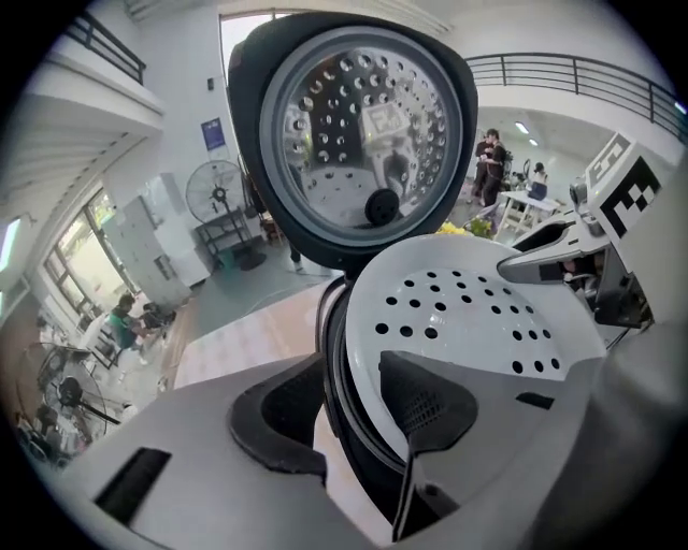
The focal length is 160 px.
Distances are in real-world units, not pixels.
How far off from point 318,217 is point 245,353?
39.6 cm

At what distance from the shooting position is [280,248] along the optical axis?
7.695 feet

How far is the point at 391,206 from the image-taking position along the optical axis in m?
0.179

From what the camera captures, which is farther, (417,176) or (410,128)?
(417,176)

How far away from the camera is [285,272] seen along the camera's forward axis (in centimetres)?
188.6

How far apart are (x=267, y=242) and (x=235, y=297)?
48.12 inches

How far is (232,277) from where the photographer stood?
76.65 inches

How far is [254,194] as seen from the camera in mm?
2105

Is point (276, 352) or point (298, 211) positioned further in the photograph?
point (276, 352)

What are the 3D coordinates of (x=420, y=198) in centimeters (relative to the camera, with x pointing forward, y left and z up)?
(19.0, -9.1, 9.8)

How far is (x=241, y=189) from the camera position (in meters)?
2.090

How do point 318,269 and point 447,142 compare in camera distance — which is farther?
point 318,269

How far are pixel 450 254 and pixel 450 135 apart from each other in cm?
14.8

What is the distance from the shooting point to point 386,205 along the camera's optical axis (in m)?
0.175

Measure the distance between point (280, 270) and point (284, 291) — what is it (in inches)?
16.18

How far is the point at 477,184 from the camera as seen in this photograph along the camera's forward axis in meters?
3.273

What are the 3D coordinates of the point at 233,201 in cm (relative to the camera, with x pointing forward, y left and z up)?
(211.4, 182.4, 114.2)

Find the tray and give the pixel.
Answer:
(473,313)
